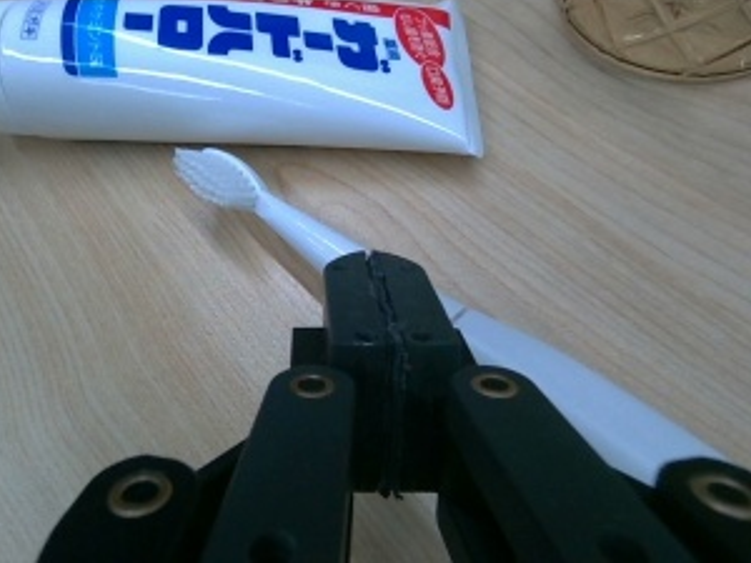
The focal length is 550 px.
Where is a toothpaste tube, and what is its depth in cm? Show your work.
Pixel: (299, 71)
Edge pixels: (199, 141), (201, 1)
Size in pixels = sqrt((201 - 199)^2 + (141 - 1)^2) = 140 px
Real size: about 3.8 cm
Depth = focal length * real size / size in pixels = 550 * 3.8 / 140 = 14.9 cm
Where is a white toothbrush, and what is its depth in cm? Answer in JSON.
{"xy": [224, 188], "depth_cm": 13.4}
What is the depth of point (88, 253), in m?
0.15
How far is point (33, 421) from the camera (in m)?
0.13
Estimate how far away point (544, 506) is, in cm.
5.0
